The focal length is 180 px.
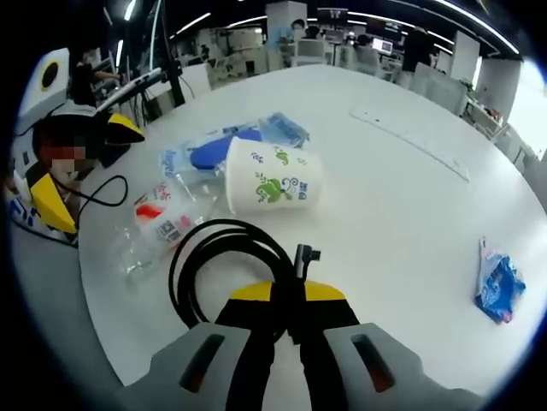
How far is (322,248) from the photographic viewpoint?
0.160m

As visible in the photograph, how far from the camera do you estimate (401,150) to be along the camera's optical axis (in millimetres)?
255

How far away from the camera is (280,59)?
2.742 meters

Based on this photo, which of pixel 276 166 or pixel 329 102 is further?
pixel 329 102

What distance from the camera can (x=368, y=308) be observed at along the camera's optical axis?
12.0 cm

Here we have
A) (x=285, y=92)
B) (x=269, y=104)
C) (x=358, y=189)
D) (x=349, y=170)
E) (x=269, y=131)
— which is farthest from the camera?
(x=285, y=92)

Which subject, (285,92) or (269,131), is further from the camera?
(285,92)

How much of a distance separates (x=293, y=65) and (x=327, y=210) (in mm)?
2964

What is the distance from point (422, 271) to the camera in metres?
0.133

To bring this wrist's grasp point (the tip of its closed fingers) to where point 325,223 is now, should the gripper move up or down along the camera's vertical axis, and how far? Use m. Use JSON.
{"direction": "up", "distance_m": 0.031}

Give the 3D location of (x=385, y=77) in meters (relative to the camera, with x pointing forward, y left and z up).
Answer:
(1.878, -1.478, 1.772)

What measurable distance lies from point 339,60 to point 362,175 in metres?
3.693

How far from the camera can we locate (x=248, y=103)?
38.6cm

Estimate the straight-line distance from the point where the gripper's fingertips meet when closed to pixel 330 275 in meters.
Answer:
0.035

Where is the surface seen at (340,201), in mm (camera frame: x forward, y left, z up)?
(192, -63, -3)

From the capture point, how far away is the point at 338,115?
329 millimetres

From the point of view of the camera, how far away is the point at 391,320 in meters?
0.109

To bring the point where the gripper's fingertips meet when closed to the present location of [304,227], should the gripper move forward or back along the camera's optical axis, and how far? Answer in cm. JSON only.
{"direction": "forward", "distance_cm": 4.7}

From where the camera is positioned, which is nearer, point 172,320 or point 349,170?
point 172,320

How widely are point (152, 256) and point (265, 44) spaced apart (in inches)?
159.99

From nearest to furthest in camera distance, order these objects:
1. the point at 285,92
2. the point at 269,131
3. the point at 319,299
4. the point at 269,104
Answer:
the point at 319,299, the point at 269,131, the point at 269,104, the point at 285,92

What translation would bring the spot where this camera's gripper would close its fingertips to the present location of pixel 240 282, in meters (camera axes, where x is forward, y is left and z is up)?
(0.014, 0.048, -0.016)

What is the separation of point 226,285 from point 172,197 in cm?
8.9

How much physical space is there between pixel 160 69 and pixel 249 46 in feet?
14.681

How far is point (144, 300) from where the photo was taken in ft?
0.396

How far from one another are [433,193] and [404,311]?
0.174 m

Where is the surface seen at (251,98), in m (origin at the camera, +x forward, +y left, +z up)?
(0.410, 0.082, 0.261)
